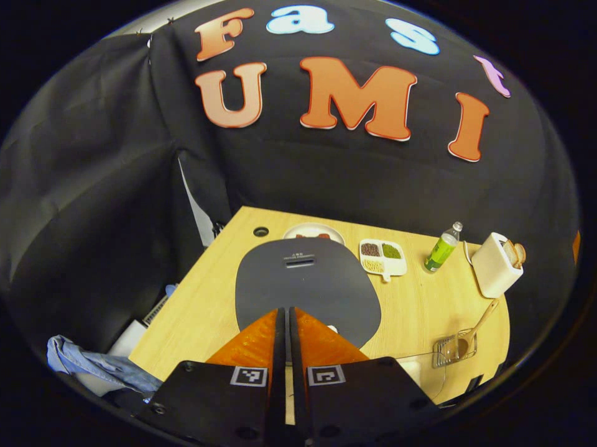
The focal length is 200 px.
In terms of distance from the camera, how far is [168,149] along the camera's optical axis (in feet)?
2.348

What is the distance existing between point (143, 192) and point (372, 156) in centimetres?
88.1

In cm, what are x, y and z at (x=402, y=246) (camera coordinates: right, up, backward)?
(37.4, -8.9, -63.7)

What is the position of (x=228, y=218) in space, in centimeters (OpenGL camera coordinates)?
(-41.2, 3.7, -112.1)

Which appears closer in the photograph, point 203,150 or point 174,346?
point 174,346

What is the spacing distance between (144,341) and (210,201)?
877mm

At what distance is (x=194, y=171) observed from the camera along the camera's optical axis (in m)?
0.853

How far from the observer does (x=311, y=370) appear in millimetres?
59

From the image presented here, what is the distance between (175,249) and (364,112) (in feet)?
3.713

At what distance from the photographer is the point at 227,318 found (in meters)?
0.393

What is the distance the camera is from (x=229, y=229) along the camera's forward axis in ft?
2.278

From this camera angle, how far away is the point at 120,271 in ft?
1.804

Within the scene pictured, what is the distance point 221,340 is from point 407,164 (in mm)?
758

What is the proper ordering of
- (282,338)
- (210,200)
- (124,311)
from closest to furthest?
(282,338)
(124,311)
(210,200)

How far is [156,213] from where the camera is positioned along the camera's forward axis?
0.740 m

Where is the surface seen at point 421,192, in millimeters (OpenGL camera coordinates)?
(443, 124, -604)

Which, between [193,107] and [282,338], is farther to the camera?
[193,107]

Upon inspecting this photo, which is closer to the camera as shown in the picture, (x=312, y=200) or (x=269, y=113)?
(x=269, y=113)

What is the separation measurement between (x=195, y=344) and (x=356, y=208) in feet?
2.314

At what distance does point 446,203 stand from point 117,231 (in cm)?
123.7

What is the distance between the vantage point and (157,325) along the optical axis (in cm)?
32.5

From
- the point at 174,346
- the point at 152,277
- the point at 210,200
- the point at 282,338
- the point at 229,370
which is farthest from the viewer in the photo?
the point at 210,200

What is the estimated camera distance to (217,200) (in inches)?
40.12
